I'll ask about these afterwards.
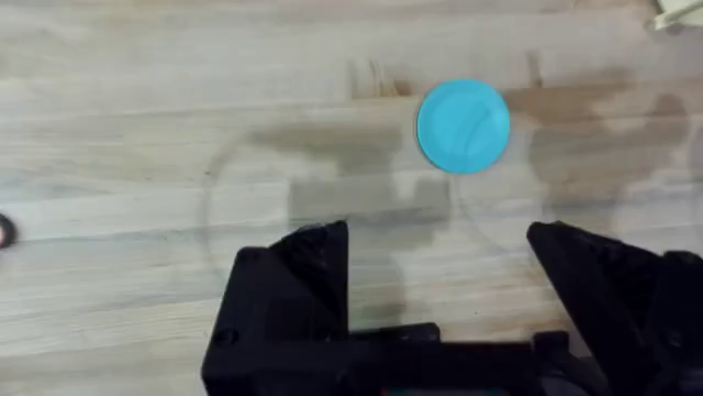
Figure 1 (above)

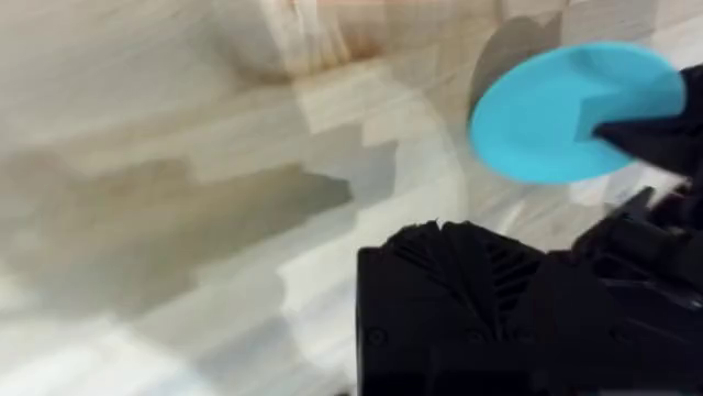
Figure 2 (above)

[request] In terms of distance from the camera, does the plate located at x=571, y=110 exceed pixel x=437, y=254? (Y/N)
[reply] Y
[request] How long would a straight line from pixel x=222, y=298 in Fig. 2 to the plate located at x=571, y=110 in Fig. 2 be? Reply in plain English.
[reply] That's roughly 23.2 centimetres.
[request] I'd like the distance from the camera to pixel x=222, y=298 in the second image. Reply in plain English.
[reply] Looks like 20.8 centimetres.
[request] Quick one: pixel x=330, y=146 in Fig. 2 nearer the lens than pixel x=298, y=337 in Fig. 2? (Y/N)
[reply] Y
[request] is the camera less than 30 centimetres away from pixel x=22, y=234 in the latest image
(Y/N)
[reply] Y
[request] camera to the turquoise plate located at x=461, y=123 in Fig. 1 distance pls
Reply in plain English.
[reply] Its depth is about 48.8 centimetres.
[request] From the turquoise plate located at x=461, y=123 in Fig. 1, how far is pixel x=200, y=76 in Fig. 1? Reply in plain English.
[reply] roughly 31.6 centimetres
